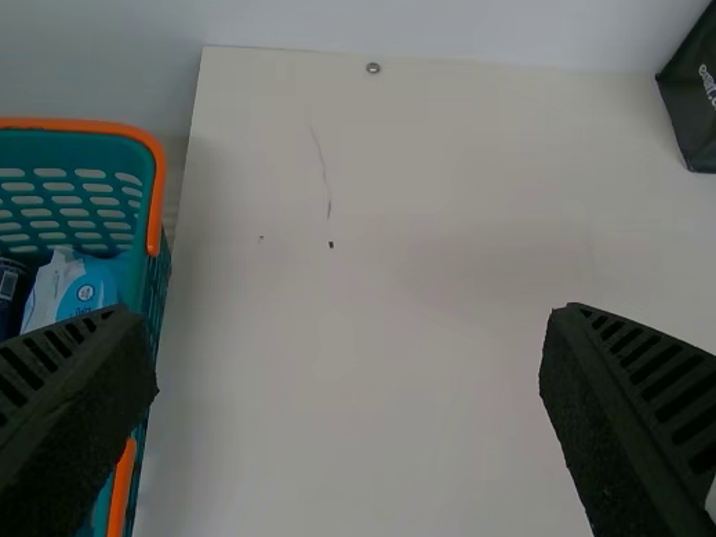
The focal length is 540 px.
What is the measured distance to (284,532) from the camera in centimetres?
35.6

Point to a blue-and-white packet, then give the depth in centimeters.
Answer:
(75,287), 52.0 centimeters

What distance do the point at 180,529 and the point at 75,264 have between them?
0.968ft

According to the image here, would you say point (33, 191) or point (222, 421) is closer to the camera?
point (222, 421)

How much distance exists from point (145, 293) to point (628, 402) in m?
0.341

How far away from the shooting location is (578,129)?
0.530 meters

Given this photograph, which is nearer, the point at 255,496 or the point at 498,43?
the point at 255,496

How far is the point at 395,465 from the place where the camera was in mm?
379

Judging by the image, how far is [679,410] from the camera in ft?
0.260

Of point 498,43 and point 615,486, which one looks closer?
point 615,486

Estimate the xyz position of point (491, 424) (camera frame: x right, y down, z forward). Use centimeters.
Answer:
(10.0, 11.6, 39.5)

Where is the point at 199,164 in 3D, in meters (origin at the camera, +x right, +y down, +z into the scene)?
(-0.138, -0.091, 0.479)

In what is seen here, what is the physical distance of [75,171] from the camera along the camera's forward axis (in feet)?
1.533

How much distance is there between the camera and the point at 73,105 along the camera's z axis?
1.993 feet

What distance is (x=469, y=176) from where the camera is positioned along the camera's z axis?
49.5cm

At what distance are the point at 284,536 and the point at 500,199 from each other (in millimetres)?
325

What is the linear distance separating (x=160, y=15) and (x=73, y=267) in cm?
25.2

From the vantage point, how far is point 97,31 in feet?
1.717
